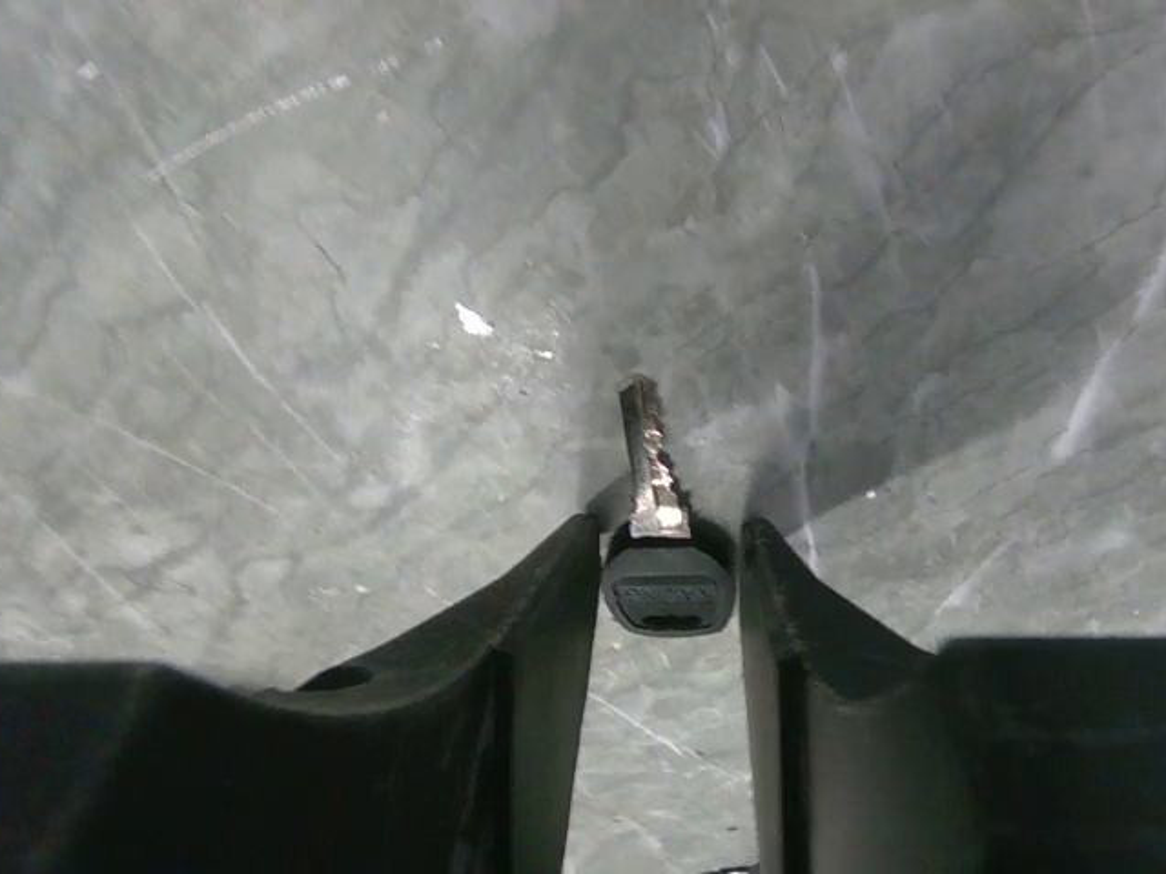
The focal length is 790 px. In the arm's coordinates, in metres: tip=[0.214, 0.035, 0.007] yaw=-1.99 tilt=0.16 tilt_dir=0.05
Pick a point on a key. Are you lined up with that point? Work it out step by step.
Key: at (667, 583)
Spot straight below the gripper: (671, 526)
Offset right in the picture ≈ -0.001 m
Offset up in the picture ≈ -0.010 m
Picture right, in the arm's axes = (cos(yaw), sin(yaw)) = (cos(-1.99), sin(-1.99)) = (-0.407, -0.913)
Picture up, in the arm's axes = (-sin(yaw), cos(yaw)) = (0.913, -0.407)
Move = offset right × picture right + offset up × picture up = -0.001 × (-0.407, -0.913) + (-0.010) × (0.913, -0.407) = (-0.009, 0.005) m
New position = tip + move = (0.214, 0.035) + (-0.009, 0.005) = (0.205, 0.040) m
Length of the move = √((-0.009)² + 0.005²) = 0.010 m
Lined up (within 0.02 m)? 0.010 < 0.02, so yes
